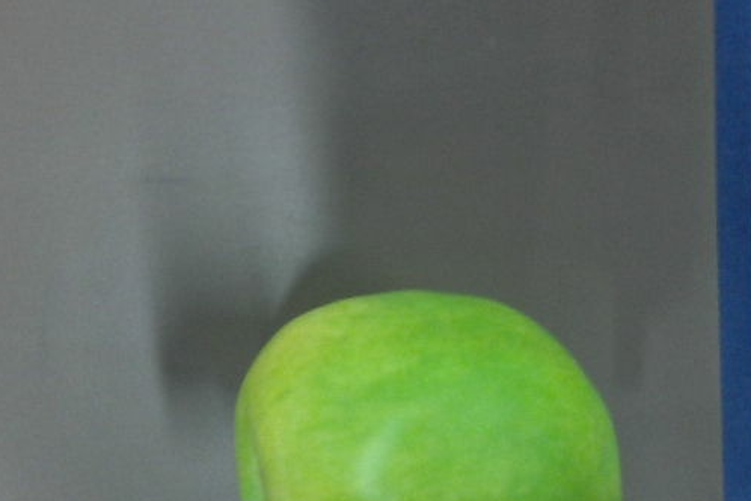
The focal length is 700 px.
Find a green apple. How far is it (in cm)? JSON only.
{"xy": [429, 454], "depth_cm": 13.9}
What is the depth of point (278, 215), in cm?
17.3
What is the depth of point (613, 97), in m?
0.174
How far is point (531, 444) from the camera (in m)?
0.144
